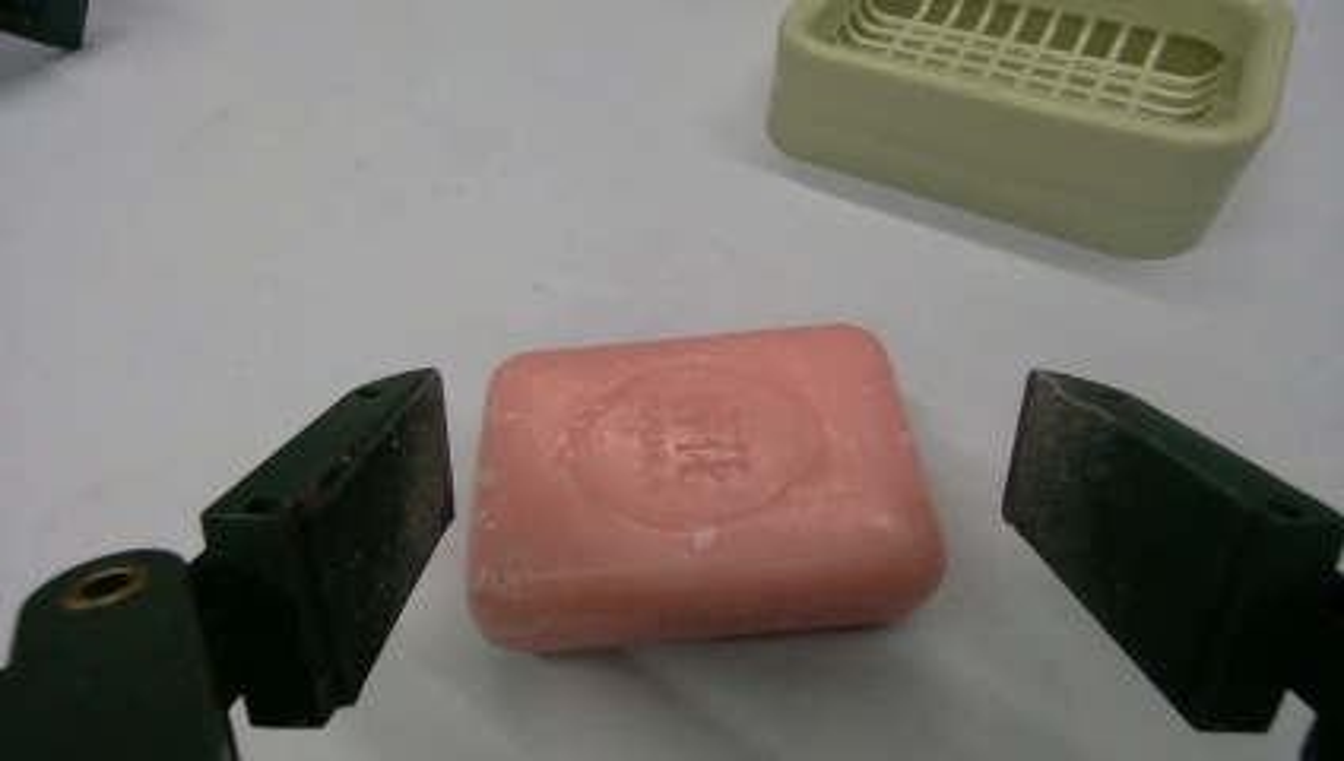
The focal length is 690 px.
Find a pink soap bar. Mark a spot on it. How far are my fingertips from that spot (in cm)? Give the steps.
Where the fingertips would meet: at (725, 420), depth ≈ 11.2 cm
Pink soap bar: at (702, 508), depth ≈ 11.3 cm
Ahead = object depth - fingertip depth = 11.3 - 11.2 = 0.1 cm
Right of the fingertips ≈ -0.4 cm
Down from the fingertips ≈ 1.5 cm
Total distance = sqrt(ahead^2 + right^2 + down^2) = sqrt(0.1^2 + (-0.4)^2 + 1.5^2) = 1.6 cm
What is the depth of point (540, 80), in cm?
24.4
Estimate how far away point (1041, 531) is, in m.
0.090
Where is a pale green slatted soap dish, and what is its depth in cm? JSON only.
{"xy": [1066, 115], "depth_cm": 16.0}
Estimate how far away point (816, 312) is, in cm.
17.0
